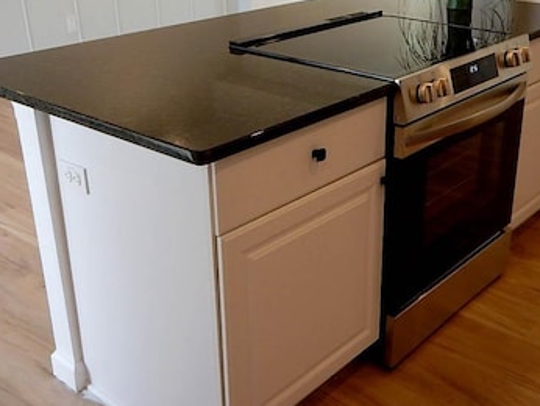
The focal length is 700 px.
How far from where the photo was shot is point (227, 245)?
4.73 ft

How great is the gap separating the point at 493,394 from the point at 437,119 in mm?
802

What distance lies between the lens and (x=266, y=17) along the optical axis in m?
2.49

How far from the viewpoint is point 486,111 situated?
2014 mm

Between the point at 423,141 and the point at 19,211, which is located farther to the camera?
the point at 19,211

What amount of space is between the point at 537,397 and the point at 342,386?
554mm

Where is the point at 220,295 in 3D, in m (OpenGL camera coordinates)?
(-0.10, -0.19, -1.48)

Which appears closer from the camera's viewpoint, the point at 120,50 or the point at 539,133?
the point at 120,50

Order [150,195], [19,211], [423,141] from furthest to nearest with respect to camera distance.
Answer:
[19,211], [423,141], [150,195]

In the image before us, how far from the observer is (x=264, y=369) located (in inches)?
65.7

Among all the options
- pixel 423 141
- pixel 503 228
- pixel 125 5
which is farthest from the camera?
pixel 125 5

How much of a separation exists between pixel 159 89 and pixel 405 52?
731 mm

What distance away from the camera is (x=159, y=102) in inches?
62.2

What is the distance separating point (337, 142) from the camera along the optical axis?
161 centimetres

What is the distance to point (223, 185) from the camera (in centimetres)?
138

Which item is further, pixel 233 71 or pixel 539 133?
pixel 539 133

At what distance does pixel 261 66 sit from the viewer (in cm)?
186

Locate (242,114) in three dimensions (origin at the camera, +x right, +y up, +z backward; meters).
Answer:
(-0.06, 0.19, -1.48)

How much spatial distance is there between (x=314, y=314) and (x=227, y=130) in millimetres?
593

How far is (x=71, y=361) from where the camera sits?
206cm

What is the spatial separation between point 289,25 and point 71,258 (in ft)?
3.45

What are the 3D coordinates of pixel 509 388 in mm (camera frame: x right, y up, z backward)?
(691, -533, -1994)

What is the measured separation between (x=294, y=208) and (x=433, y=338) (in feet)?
2.98
